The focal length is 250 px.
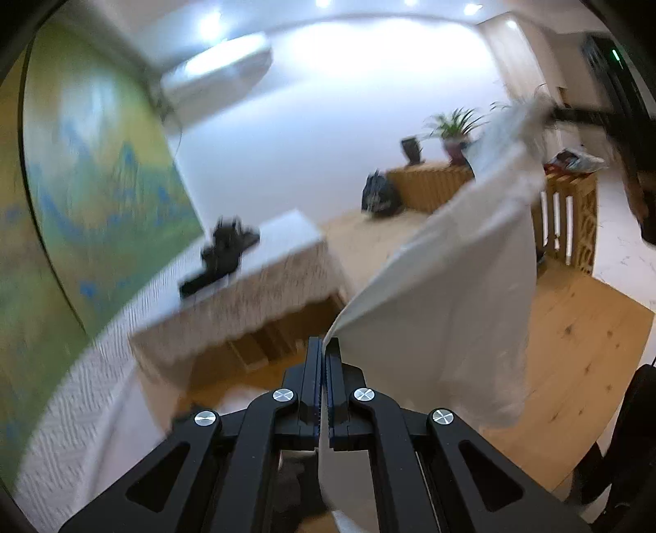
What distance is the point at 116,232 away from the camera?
0.74 m

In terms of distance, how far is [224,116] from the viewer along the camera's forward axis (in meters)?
1.57

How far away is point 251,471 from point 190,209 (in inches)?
78.83

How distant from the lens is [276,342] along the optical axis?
0.95m

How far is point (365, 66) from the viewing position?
5.120ft

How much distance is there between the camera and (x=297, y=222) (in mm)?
934

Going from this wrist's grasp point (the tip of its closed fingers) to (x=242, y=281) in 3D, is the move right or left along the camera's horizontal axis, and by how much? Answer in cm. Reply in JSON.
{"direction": "left", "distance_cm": 21.4}

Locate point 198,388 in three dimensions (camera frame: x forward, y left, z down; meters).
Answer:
(0.755, 0.449, 0.398)

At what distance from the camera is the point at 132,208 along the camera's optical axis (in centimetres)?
90.2

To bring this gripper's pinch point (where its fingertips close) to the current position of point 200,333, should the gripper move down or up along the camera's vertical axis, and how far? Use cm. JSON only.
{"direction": "down", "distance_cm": 13.2}

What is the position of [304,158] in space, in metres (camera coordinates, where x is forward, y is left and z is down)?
(1.810, 0.150, -0.919)

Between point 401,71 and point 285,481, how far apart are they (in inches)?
103.80

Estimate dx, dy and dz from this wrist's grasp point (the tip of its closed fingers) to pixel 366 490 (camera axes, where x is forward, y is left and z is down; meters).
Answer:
(0.186, -0.074, 0.338)

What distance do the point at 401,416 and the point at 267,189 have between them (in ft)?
6.50

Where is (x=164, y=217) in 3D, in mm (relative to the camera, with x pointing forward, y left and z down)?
(1228, 931, -341)

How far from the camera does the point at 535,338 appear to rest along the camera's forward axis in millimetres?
416

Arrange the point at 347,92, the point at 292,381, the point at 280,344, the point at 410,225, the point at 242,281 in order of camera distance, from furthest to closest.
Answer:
1. the point at 347,92
2. the point at 410,225
3. the point at 280,344
4. the point at 242,281
5. the point at 292,381

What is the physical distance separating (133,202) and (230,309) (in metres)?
0.84

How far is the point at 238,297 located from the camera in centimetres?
65.0

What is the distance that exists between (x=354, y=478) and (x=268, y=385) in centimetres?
38.9

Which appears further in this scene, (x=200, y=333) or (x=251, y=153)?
(x=251, y=153)

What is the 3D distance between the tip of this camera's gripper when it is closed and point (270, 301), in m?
0.56

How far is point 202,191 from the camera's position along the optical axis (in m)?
1.76

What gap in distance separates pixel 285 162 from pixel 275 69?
845 millimetres

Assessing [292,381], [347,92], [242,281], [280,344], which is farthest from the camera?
[347,92]

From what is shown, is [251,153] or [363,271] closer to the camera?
[363,271]
